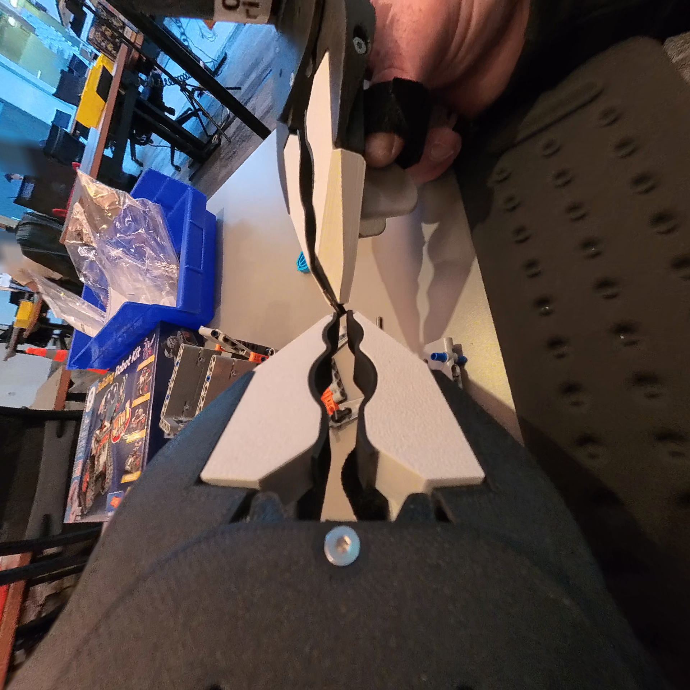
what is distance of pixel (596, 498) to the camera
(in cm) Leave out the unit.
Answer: 12
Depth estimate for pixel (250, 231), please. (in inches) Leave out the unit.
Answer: 15
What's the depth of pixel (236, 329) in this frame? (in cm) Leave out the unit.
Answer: 36
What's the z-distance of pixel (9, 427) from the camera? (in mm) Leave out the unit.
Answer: 979
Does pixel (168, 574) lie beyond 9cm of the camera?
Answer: no
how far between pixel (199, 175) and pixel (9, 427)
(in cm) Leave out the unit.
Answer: 250
